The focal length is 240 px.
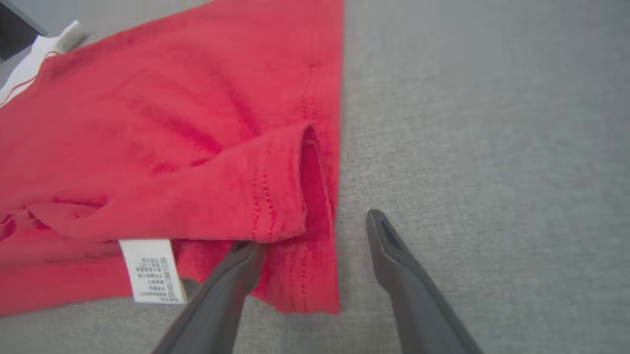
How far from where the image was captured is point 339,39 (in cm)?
13.8

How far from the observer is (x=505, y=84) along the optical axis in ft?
0.352

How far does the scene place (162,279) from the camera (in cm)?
9.9

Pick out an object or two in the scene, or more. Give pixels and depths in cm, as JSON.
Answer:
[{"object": "care label", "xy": [150, 271], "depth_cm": 9.9}]

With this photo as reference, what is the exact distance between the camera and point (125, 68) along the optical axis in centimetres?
17.9

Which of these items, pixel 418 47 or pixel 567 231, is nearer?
pixel 567 231

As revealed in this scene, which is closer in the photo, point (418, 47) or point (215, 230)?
point (215, 230)

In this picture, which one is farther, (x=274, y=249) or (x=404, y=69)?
(x=404, y=69)

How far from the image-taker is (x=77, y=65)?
201mm

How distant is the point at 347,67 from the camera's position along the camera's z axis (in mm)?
131

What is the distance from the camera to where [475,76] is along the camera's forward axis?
0.368 feet

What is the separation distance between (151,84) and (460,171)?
19.4 centimetres

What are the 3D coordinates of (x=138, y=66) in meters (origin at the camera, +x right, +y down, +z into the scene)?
(-0.130, -0.097, 0.175)

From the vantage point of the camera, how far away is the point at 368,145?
11.4 centimetres

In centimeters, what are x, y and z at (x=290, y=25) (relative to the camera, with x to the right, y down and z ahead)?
(-1.5, -10.8, 15.0)

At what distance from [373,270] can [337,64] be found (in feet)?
0.358

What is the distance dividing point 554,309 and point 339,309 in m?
0.075

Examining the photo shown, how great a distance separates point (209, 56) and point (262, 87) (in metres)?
0.052
